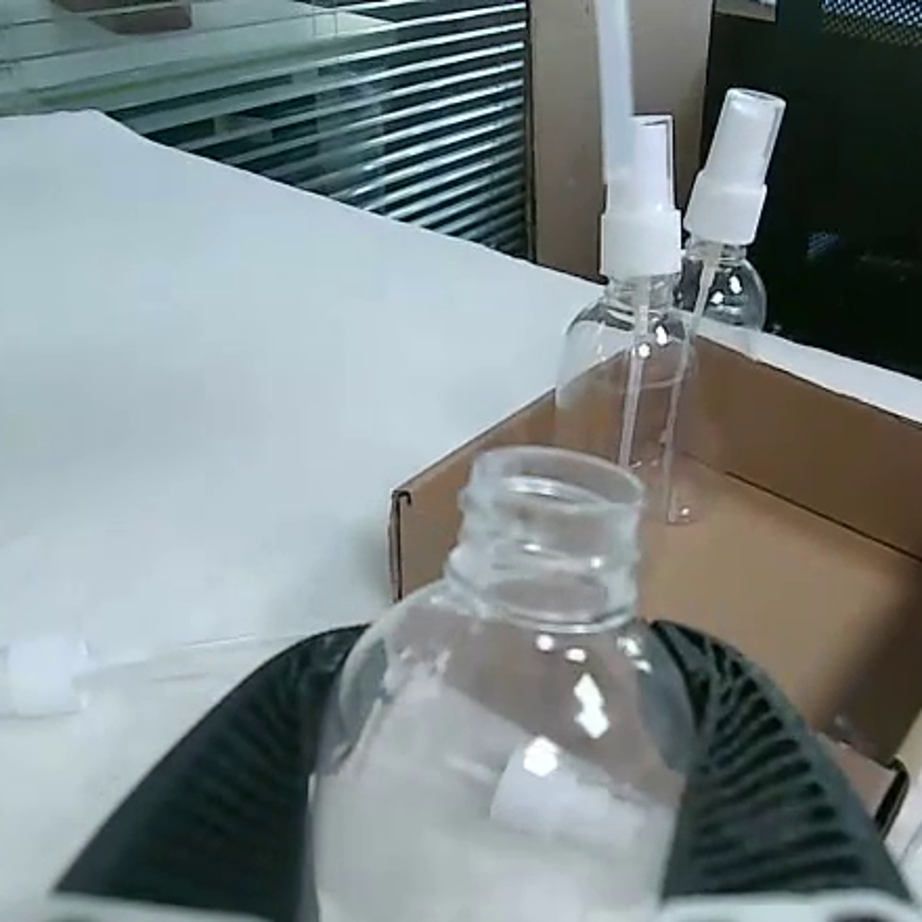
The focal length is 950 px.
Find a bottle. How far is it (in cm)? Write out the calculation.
Position in the image: (723, 294)
Endpoints: (718, 341), (741, 88)
Apparent span = √((741 − 718)² + (341 − 88)²) = 254 px
Actual span ≈ 8.3 cm
Depth = focal length × actual span ÷ apparent span = 950 × 8.3 ÷ 254 = 31.0 cm
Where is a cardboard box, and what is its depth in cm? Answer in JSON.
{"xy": [858, 545], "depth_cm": 35.9}
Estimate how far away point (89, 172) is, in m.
0.646
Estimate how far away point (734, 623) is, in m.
0.322
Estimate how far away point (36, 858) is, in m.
0.242
